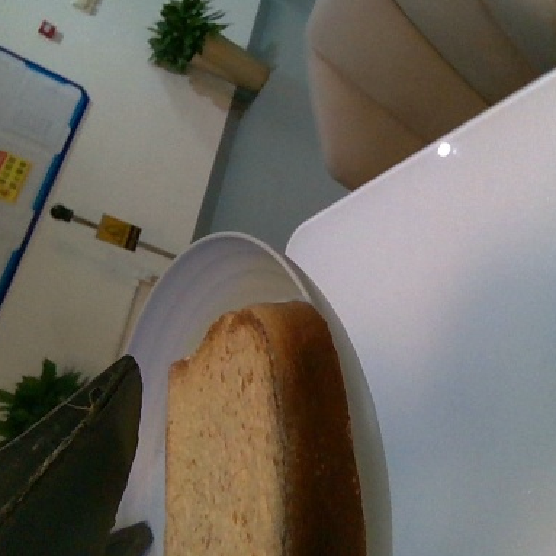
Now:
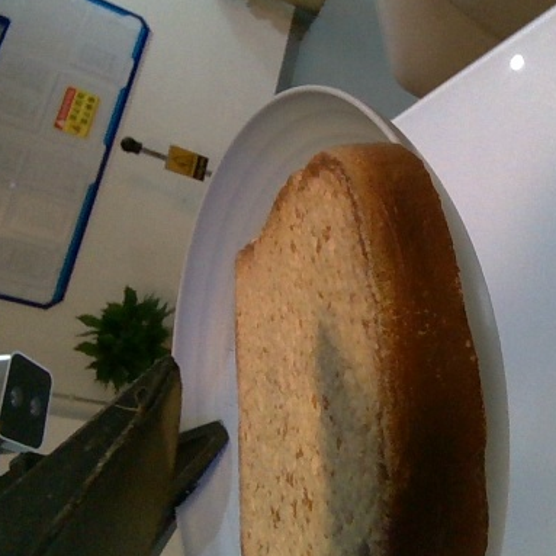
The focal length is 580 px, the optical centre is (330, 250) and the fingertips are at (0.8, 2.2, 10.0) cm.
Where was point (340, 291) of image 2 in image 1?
[258, 429]
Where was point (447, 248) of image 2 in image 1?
[342, 400]
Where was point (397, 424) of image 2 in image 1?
[296, 548]
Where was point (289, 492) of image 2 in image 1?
out of view
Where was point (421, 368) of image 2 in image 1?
[316, 501]
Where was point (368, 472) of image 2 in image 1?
out of view
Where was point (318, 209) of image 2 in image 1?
[244, 355]
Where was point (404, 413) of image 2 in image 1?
[302, 538]
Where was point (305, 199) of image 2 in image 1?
[234, 341]
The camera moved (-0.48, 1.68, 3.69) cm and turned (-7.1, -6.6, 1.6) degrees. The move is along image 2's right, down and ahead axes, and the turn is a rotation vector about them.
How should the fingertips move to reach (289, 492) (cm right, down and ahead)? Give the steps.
In image 1: out of view, so can't triangulate
Estimated depth ≈ 15.5 cm
Right of the camera = (x - centre x) · depth / focal length = (289 - 330) · 15.5 / 580 = -1.1 cm
Down from the camera = (y - centre y) · depth / focal length = (492 - 250) · 15.5 / 580 = 6.5 cm
Offset = (right, down, depth) - fingertips = (-1.1, 6.5, 15.5) - (0.8, 2.2, 10.0) = (-1.9, 4.3, 5.5) cm
Between the fingers? no
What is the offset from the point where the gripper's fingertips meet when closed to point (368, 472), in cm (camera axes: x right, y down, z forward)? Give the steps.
In image 1: out of view, so can't triangulate
Estimated depth ≈ 10.6 cm
Right of the camera = (x - centre x) · depth / focal length = (368 - 330) · 10.6 / 580 = 0.7 cm
Down from the camera = (y - centre y) · depth / focal length = (472 - 250) · 10.6 / 580 = 4.1 cm
Offset = (right, down, depth) - fingertips = (0.7, 4.1, 10.6) - (0.8, 2.2, 10.0) = (-0.1, 1.9, 0.6) cm
Between the fingers? no
